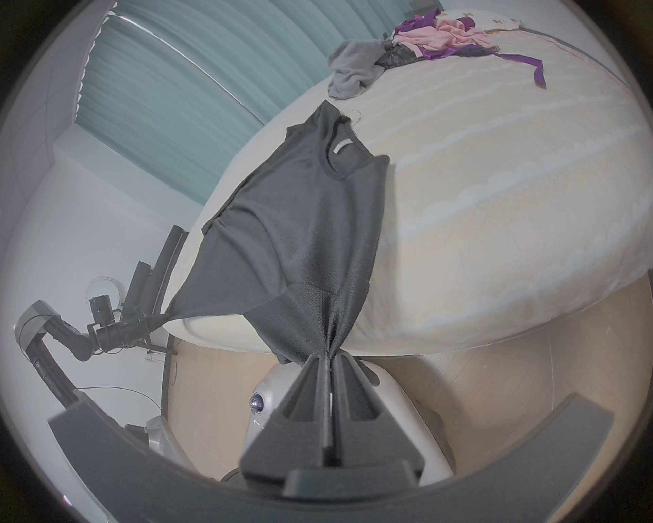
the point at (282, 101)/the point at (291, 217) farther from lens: the point at (282, 101)
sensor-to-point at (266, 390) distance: 0.350 m
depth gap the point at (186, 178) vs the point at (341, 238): 1.618 m
